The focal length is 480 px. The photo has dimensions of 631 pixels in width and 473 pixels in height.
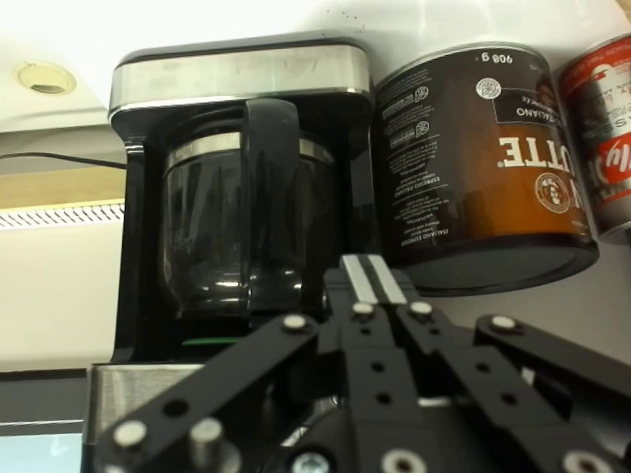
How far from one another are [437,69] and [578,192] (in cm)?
13.8

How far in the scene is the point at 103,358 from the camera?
1.969 ft

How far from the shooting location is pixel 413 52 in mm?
382

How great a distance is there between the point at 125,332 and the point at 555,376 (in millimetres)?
289

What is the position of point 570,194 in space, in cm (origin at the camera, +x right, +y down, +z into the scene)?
(18.1, -3.0, 36.1)

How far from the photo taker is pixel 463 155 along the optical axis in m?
0.356

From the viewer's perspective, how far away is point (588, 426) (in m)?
0.109

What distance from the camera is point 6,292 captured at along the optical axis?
628mm

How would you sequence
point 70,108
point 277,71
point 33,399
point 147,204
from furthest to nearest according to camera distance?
point 70,108, point 33,399, point 147,204, point 277,71

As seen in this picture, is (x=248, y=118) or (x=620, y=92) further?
(x=620, y=92)

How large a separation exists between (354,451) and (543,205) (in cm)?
30.8

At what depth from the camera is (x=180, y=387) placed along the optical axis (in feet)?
0.311

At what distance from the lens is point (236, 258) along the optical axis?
0.302m

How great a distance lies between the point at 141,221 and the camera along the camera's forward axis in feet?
1.170

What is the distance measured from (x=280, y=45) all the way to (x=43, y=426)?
535mm

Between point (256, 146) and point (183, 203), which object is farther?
point (183, 203)

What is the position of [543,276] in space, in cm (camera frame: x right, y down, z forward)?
(19.3, 3.4, 42.9)

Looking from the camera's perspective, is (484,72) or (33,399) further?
(33,399)

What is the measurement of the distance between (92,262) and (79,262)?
0.018 meters

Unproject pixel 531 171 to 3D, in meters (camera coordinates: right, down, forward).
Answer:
(0.150, -0.045, 0.350)

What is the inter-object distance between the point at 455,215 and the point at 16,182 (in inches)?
22.63

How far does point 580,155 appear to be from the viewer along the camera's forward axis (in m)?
0.414

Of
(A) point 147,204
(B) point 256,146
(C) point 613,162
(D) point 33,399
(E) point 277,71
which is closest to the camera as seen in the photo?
(B) point 256,146
